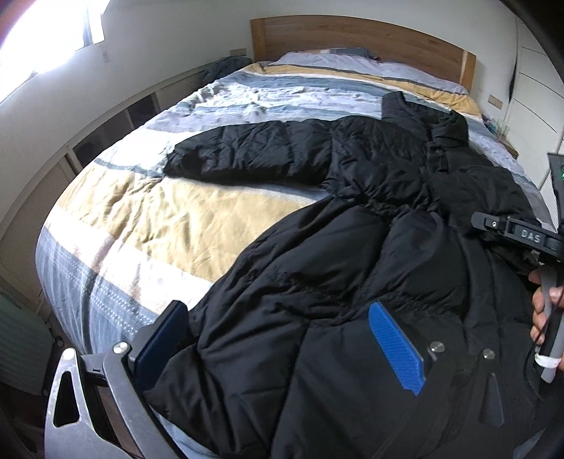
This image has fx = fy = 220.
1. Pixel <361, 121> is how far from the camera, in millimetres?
426 millimetres or so.
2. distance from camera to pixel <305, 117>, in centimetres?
I'd say 57.4 centimetres.
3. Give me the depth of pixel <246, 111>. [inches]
Roughly 24.6 inches from the viewpoint.
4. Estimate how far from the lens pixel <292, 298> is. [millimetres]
Approximately 190 millimetres.
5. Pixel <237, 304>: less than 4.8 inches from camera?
nope
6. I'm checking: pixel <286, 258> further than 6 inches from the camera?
yep
